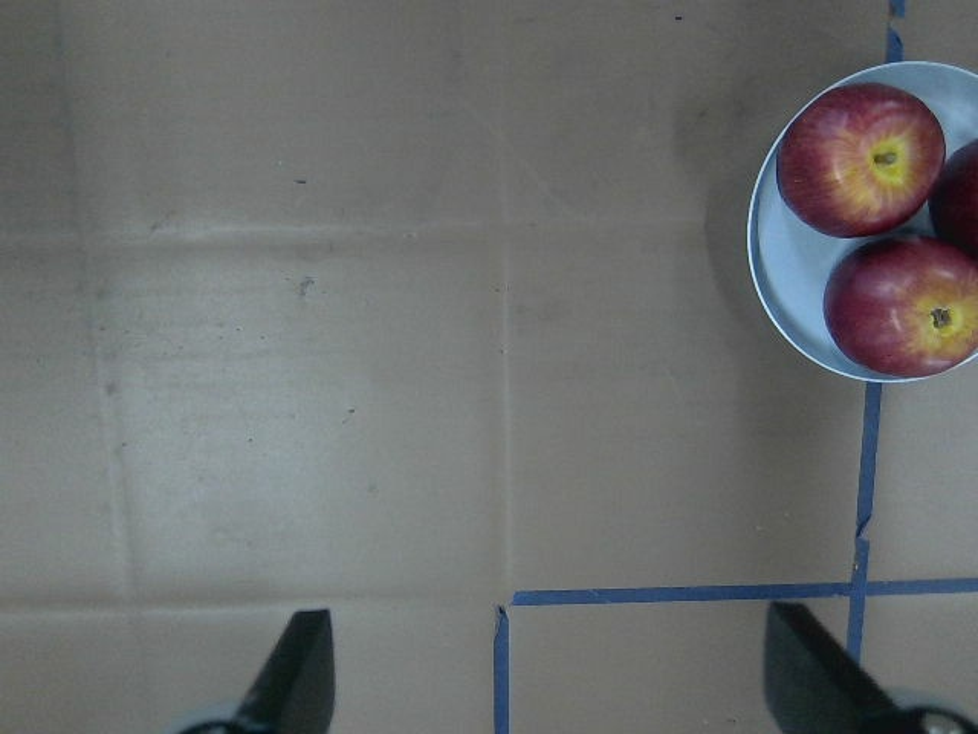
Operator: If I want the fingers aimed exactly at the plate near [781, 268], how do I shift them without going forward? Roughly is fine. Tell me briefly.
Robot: The offset is 16 cm right and 9 cm up.
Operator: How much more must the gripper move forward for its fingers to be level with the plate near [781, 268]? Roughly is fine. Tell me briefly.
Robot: Close to 27 cm.
